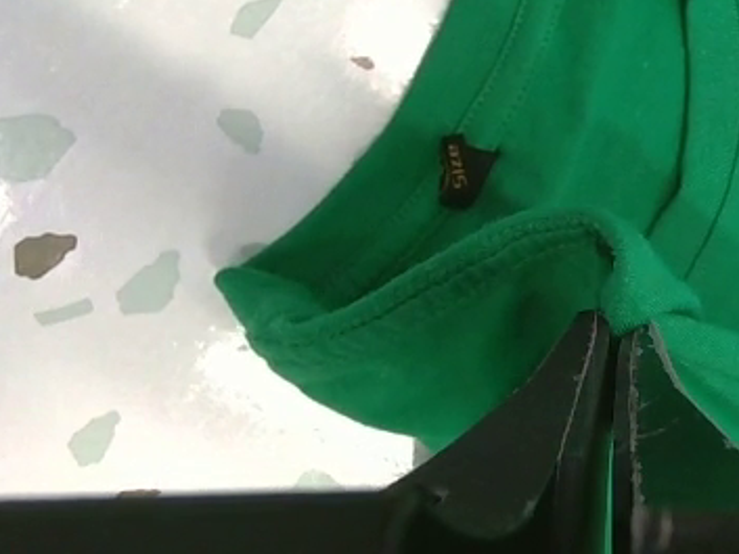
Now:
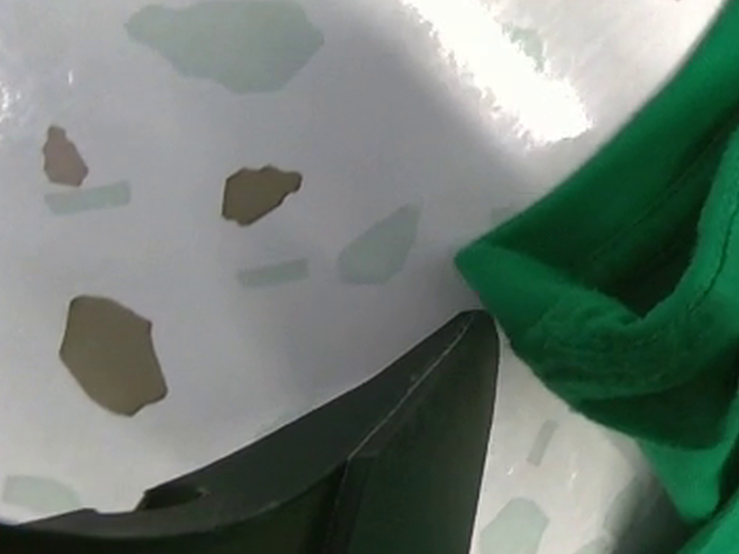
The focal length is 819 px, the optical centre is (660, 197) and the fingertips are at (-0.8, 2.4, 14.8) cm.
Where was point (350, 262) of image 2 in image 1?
[127, 296]
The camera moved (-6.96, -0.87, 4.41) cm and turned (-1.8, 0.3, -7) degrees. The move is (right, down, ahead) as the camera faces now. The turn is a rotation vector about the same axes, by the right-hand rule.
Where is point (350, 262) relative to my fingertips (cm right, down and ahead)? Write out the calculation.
In image 1: (127, 296)
Lens distortion: small
Without the rotation = (127, 296) rotated by (1.8, -0.3, 7) degrees = (115, 204)
Shift in x = 115 - 350 = -235 px
Pixels from centre = 115 - 660 = -545 px
Depth = (focal length * move right - pixels from centre * move ahead) / shift = (819 * (-6.96) - (-545) * 4.41) / (-235) = (-5700.24 - (-2403.45)) / (-235) = -3296.79 / (-235) = 14.0 cm
Right of the camera = (x - centre x) * depth / focal length = (350 - 660) * 14.0 / 819 = -5.3 cm
Down from the camera = (y - centre y) * depth / focal length = (262 - 197) * 14.0 / 819 = 1.1 cm
Offset = (right, down, depth) - fingertips = (-5.3, 1.1, 14.0) - (-0.8, 2.4, 14.8) = (-4.5, -1.3, -0.8) cm
Is that point where the fingertips would close? maybe
